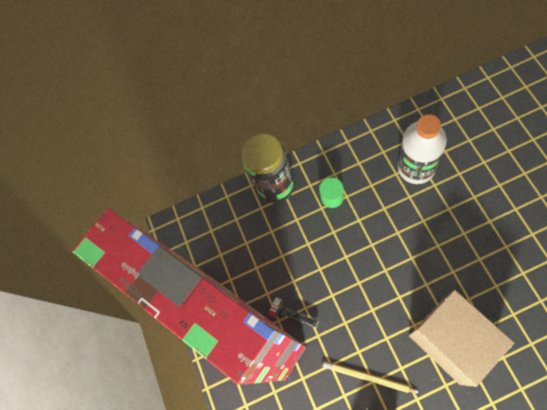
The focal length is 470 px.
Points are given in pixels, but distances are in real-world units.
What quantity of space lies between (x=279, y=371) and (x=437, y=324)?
202 mm

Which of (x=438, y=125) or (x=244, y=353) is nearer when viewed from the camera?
(x=244, y=353)

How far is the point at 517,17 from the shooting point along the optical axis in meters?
1.485

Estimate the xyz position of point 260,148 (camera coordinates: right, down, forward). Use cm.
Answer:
(-1.8, -7.9, 64.4)

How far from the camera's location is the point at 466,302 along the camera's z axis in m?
0.563

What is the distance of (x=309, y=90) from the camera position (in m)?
1.517

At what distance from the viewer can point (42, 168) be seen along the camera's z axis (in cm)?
158.2

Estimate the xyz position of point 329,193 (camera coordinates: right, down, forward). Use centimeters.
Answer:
(8.6, -1.8, 70.5)

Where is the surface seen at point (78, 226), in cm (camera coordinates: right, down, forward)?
(-60.6, 6.8, 148.6)

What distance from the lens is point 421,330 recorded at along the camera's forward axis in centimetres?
56.1

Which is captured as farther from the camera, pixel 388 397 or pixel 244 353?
pixel 388 397

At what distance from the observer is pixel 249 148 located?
64.7 cm

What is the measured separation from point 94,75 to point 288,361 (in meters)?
1.432

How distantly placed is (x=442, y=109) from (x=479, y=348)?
39.8 cm

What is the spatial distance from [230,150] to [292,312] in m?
0.898

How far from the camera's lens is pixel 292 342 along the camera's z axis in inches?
20.92

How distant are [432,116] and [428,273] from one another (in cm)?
22.9

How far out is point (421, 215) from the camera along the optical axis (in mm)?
705

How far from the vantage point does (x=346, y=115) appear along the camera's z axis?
146.4 centimetres

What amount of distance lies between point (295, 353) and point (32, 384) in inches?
19.22
